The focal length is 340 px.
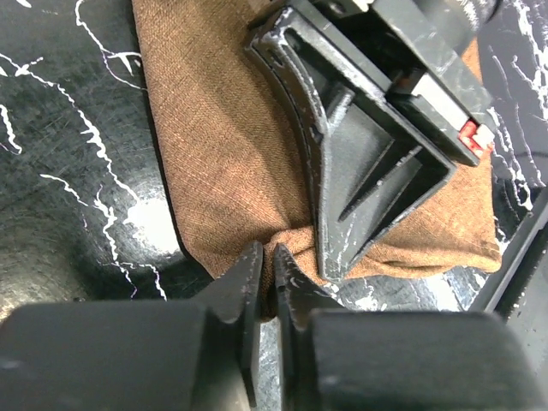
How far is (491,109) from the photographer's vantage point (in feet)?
0.939

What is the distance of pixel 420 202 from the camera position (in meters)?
0.156

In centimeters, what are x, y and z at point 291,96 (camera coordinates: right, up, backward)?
(0.6, 4.5, -13.2)

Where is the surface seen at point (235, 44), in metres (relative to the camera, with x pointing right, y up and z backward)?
(-0.019, 0.079, -0.159)

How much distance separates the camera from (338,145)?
0.457 ft

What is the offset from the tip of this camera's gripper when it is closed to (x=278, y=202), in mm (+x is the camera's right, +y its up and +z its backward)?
(4, 22, -16)

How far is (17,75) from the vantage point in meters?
0.126

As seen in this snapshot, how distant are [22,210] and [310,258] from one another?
4.81 inches

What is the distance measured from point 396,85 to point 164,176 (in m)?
0.103

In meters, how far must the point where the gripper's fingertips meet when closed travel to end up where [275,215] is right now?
0.021

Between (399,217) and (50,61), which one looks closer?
(50,61)

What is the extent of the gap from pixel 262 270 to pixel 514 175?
0.282 m

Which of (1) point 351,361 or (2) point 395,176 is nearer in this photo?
(1) point 351,361

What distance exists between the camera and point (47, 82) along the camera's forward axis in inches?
5.12

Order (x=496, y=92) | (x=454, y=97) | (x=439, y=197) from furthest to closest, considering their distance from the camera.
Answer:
(x=496, y=92) → (x=439, y=197) → (x=454, y=97)

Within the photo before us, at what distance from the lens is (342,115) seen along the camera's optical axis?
12.4 cm

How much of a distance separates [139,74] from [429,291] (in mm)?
222

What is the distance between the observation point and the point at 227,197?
0.152 meters

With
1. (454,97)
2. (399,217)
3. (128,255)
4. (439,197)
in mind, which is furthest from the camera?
(439,197)

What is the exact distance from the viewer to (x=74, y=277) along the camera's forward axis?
0.428 feet

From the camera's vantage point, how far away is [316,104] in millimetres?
120

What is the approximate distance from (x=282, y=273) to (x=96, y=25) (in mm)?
129

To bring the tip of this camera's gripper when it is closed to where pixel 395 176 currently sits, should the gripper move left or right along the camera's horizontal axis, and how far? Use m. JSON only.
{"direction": "right", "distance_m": 0.058}

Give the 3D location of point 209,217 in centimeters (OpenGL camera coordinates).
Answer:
(-3.0, -0.4, -15.0)

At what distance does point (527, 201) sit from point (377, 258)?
0.212m

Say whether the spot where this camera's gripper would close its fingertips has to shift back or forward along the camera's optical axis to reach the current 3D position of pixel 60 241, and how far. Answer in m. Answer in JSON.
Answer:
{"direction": "back", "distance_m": 0.020}
